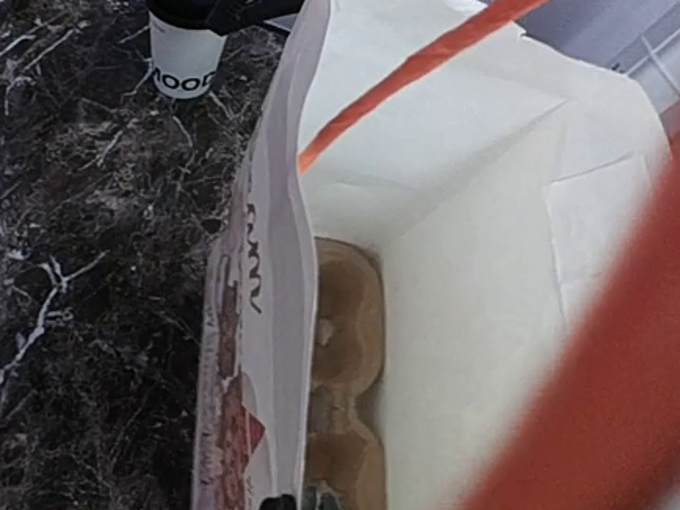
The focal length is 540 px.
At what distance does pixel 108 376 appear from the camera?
364 mm

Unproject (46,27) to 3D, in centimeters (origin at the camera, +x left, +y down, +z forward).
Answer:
(32.8, -25.8, 50.5)

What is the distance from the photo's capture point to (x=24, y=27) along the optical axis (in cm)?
49.6

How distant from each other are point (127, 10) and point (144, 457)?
497 mm

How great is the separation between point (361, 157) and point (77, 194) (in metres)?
0.304

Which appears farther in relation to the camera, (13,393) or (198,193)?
(198,193)

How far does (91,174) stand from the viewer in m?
0.438

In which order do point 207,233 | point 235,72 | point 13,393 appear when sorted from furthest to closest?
point 235,72
point 207,233
point 13,393

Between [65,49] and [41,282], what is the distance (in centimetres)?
28.1

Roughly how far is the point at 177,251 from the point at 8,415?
191 mm

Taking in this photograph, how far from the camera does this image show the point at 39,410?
0.333 metres

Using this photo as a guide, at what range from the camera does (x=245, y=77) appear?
55.3 cm

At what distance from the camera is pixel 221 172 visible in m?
0.483

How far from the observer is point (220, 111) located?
518 mm

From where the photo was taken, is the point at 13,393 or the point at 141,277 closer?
the point at 13,393

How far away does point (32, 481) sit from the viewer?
30.8 cm

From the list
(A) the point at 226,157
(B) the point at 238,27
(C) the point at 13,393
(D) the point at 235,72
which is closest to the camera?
(B) the point at 238,27

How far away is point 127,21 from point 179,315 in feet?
1.203

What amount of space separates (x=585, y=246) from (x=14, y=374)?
0.374m

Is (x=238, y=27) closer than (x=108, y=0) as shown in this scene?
Yes

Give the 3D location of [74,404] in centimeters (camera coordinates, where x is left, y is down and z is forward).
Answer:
(18.9, 11.0, 34.4)

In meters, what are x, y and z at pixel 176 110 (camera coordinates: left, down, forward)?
(0.161, -0.144, 0.503)

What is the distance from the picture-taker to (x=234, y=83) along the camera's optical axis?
1.782 feet
